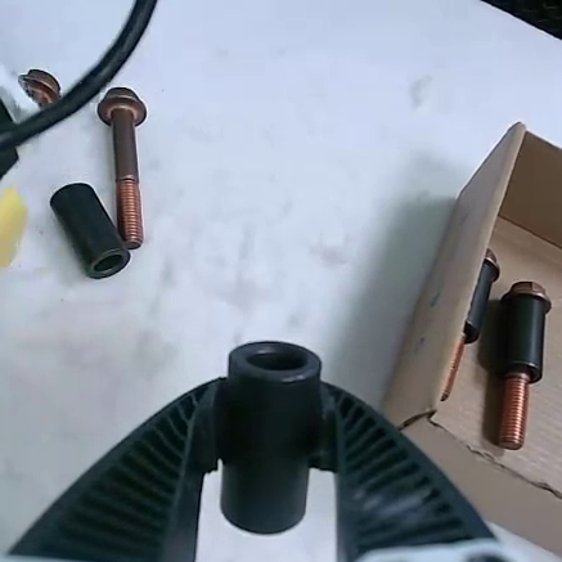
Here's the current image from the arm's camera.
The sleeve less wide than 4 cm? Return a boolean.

true

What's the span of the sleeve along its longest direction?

4.3 cm

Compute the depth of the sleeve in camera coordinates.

12.3 cm

